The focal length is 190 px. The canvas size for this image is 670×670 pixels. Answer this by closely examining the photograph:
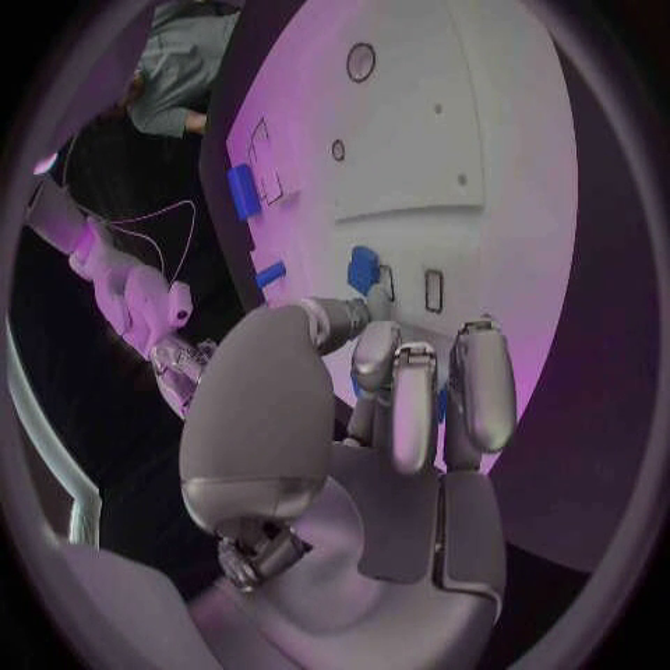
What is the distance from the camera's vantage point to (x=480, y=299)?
3.52 inches

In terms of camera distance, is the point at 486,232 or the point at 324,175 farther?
the point at 324,175

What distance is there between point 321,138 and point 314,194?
42 mm

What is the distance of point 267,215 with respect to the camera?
8.89 inches

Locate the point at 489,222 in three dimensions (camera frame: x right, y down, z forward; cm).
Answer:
(7.7, -4.6, 7.0)

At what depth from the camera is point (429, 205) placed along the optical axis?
87mm

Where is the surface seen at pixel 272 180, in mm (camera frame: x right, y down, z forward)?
(-63, -123, 157)

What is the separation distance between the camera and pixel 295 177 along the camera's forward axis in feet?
0.505

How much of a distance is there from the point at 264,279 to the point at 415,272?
0.174 meters

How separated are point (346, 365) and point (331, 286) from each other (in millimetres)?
87

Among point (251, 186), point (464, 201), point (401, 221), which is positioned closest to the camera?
point (464, 201)

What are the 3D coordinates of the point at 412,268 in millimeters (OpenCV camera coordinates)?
(49, -35, 114)

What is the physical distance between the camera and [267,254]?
26.8cm

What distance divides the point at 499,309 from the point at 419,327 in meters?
0.057

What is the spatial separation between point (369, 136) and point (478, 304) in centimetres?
10.5

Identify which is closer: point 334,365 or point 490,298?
point 490,298

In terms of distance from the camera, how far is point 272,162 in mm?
146

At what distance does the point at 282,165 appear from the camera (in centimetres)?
14.5

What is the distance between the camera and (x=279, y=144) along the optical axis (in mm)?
137

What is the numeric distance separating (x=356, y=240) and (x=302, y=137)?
0.298 feet

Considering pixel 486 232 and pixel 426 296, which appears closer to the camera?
pixel 486 232

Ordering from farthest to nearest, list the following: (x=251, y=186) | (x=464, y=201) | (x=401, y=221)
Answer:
1. (x=251, y=186)
2. (x=401, y=221)
3. (x=464, y=201)

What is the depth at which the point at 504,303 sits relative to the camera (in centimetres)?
7.9
